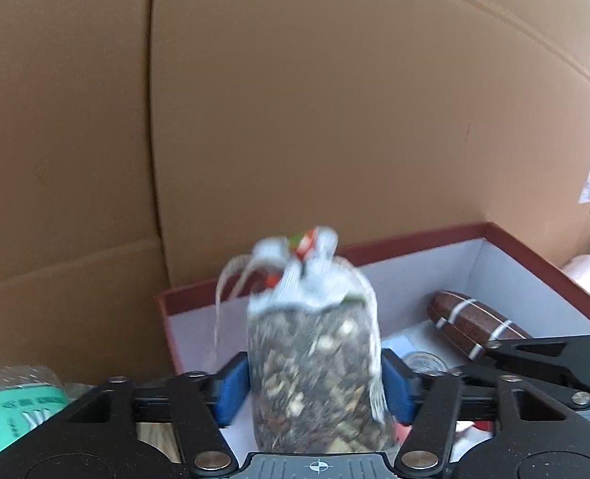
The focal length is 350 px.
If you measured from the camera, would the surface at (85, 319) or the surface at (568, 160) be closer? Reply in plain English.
The surface at (85, 319) sits closer.
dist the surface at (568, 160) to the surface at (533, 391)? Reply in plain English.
41.5 centimetres
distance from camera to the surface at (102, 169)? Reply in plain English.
14.5 centimetres from the camera.
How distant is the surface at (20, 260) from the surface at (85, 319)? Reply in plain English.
I'd say 5.2 centimetres.
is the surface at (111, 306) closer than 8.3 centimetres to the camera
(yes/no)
no
